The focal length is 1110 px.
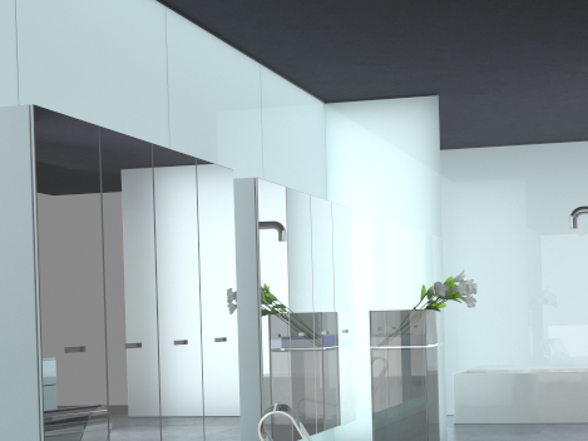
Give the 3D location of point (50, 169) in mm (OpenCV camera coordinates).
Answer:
(-1279, -259, 6104)

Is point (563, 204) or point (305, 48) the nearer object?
point (305, 48)

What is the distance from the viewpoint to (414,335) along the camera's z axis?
11.0m

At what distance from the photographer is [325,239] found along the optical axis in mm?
10744

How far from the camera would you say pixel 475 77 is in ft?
36.5

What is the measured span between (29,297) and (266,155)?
480 centimetres

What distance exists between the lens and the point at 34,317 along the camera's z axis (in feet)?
19.4

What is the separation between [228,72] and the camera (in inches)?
382

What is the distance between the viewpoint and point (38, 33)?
6.86m

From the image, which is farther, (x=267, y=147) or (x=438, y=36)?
(x=267, y=147)

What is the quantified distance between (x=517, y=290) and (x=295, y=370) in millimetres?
6407

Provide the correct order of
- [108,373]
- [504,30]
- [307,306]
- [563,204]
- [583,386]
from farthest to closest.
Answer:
[563,204], [583,386], [307,306], [504,30], [108,373]

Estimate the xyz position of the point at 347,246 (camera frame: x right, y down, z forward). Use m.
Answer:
(0.56, 0.27, 11.48)

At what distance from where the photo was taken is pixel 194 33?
9.07 m

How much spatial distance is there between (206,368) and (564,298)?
841cm

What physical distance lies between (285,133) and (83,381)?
5187mm

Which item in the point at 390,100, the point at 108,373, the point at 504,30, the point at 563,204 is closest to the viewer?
the point at 108,373

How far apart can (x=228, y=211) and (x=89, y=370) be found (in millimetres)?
2394

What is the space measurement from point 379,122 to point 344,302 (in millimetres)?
2120

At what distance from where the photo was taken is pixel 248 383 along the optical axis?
8958 mm

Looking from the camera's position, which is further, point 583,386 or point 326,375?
point 583,386

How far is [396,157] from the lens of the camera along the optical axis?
1203 cm

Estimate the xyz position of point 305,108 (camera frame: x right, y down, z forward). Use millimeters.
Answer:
(127, -1146, 11677)
